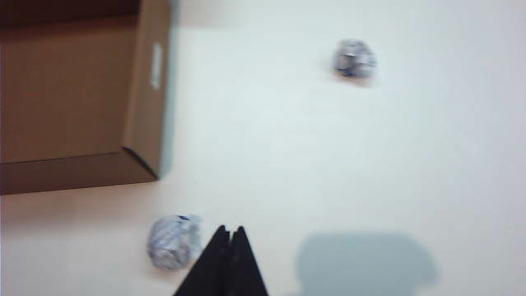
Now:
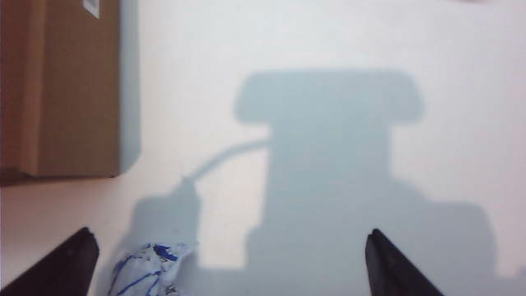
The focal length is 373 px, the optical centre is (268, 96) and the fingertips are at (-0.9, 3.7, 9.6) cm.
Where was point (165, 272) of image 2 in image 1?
[184, 223]
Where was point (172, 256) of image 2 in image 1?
[187, 218]
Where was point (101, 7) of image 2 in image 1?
[160, 85]
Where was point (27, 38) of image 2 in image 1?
[129, 92]
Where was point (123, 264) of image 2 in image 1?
[161, 220]
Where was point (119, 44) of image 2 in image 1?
[165, 108]
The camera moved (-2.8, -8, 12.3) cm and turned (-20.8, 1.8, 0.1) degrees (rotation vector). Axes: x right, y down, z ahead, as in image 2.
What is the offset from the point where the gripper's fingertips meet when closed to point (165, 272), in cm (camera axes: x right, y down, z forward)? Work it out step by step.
Match in image 1: (184, 223)
Lens distortion: small
With the camera's turn undone = (184, 223) rotated by (20.8, -1.8, -0.1) degrees = (176, 84)
Disparity in y = 84 − 272 = -188 px
Pixels from centre = 84 − 96 = -12 px
Depth = (focal length × move down − pixels from centre × move ahead) / disparity = (373 × (-8) − (-12) × 12.3) / (-188) = (-2984 − (-147.6)) / (-188) = -2836.4 / (-188) = 15.1 cm
Right of the camera = (x − centre x) × depth / focal length = (165 − 268) × 15.1 / 373 = -4.2 cm
Down from the camera = (y − centre y) × depth / focal length = (272 − 96) × 15.1 / 373 = 7.1 cm
From the fingertips = (right, down, depth) − fingertips = (-4.2, 7.1, 15.1) − (-0.9, 3.7, 9.6) = (-3.3, 3.4, 5.5) cm
Is that point where the fingertips would close? no
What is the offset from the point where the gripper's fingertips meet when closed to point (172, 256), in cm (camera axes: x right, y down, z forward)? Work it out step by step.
Match in image 1: (187, 218)
Lens distortion: small
With the camera's turn undone = (187, 218) rotated by (20.8, -1.8, -0.1) degrees = (179, 79)
Disparity in y = 79 − 256 = -177 px
Pixels from centre = 79 − 96 = -17 px
Depth = (focal length × move down − pixels from centre × move ahead) / disparity = (373 × (-8) − (-17) × 12.3) / (-177) = (-2984 − (-209.1)) / (-177) = -2774.9 / (-177) = 15.7 cm
Right of the camera = (x − centre x) × depth / focal length = (172 − 268) × 15.7 / 373 = -4.0 cm
Down from the camera = (y − centre y) × depth / focal length = (256 − 96) × 15.7 / 373 = 6.7 cm
From the fingertips = (right, down, depth) − fingertips = (-4.0, 6.7, 15.7) − (-0.9, 3.7, 9.6) = (-3.1, 3.0, 6.1) cm
Is that point where the fingertips would close? no
